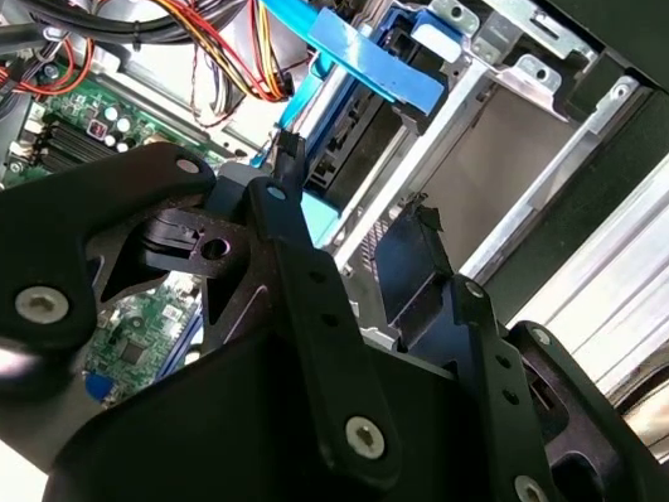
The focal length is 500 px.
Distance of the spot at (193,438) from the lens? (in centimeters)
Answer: About 6.2 centimeters
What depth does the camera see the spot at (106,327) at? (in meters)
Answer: About 0.392 meters
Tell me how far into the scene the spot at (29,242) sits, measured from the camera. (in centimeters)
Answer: About 6.9 centimeters
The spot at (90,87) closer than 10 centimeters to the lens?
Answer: No
